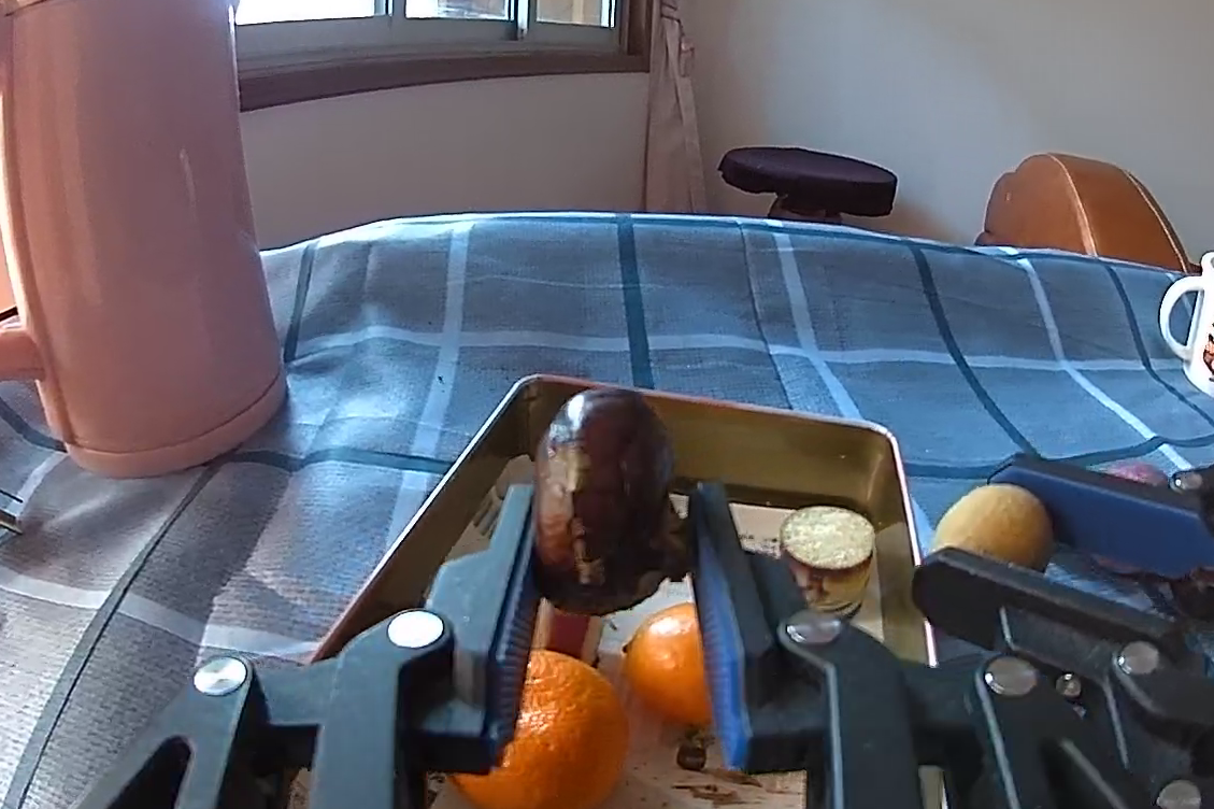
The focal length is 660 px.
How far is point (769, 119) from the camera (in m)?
2.463
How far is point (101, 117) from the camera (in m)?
0.198
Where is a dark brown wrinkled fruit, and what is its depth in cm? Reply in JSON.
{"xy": [605, 500], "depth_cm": 9.7}
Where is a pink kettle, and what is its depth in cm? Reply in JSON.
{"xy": [119, 215], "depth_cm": 21.8}
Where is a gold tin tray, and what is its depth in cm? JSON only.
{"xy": [775, 436], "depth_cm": 24.9}
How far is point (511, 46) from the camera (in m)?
1.642
